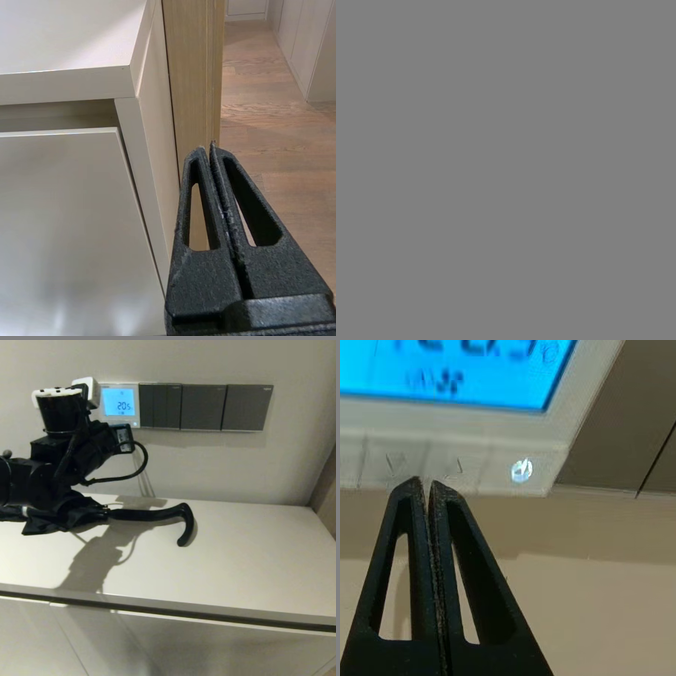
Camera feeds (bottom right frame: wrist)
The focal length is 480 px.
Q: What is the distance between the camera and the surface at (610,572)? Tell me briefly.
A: The surface at (610,572) sits 20.9 cm from the camera.
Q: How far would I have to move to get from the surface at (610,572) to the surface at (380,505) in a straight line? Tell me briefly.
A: The surface at (610,572) and the surface at (380,505) are 10.5 cm apart.
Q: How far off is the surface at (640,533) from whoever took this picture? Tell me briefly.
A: From the viewpoint of this photo, the surface at (640,533) is 19.8 cm away.
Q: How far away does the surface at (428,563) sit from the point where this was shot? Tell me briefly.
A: Relative to the camera, the surface at (428,563) sits at a depth of 10.2 cm.
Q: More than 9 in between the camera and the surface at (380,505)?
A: no
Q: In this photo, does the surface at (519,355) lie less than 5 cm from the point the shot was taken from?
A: no
